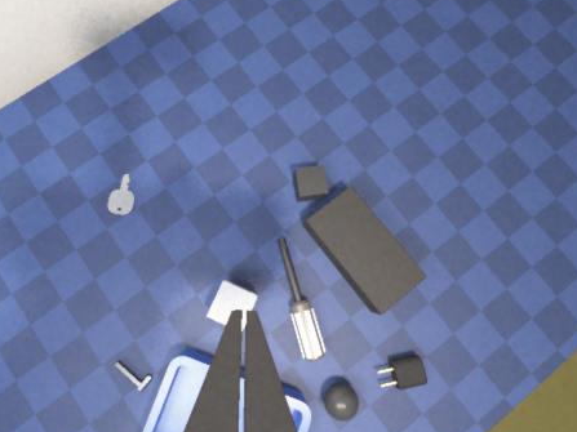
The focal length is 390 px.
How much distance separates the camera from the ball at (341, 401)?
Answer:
37.2 centimeters
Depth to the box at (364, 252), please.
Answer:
39.1 centimeters
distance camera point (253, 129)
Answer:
44.0 centimeters
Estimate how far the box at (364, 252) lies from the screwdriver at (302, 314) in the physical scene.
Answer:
8.7 centimeters
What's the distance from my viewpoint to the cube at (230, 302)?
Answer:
37.3 centimeters
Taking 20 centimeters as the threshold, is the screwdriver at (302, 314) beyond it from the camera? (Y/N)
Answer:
Y
